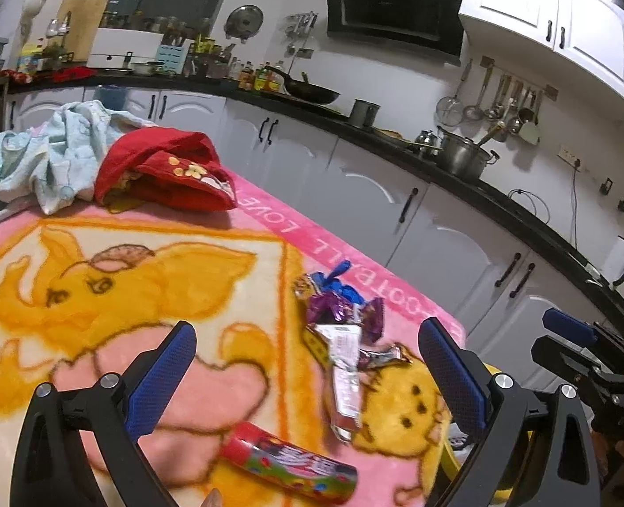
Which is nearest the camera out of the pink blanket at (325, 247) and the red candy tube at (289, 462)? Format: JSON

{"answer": "red candy tube"}

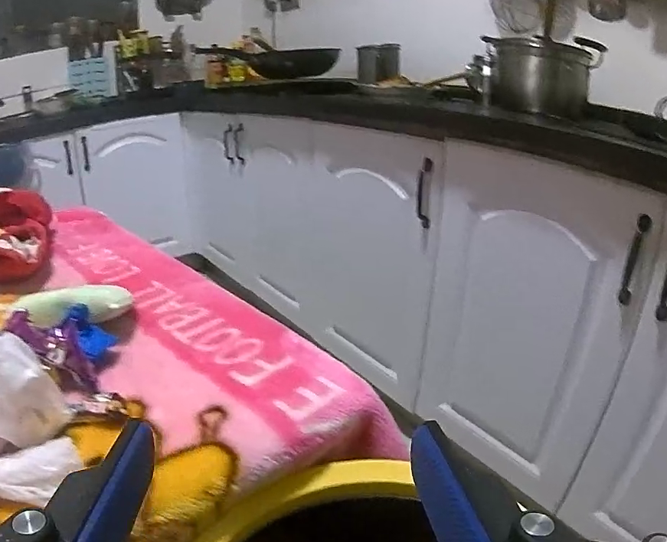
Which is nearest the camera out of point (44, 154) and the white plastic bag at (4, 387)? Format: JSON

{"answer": "white plastic bag at (4, 387)"}

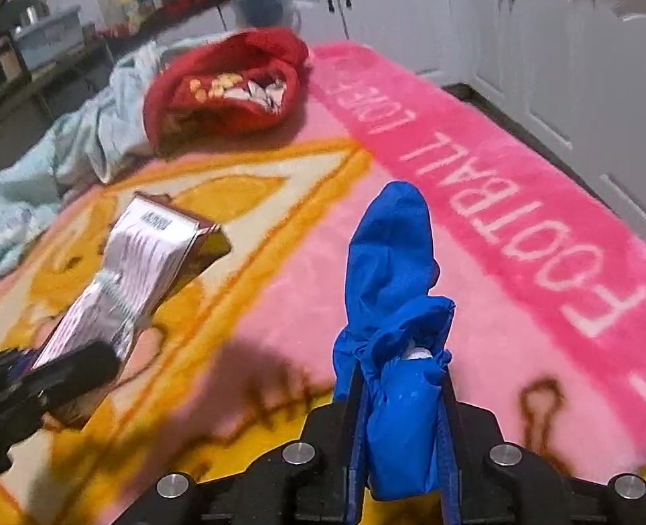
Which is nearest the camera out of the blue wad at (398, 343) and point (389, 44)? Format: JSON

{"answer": "blue wad at (398, 343)"}

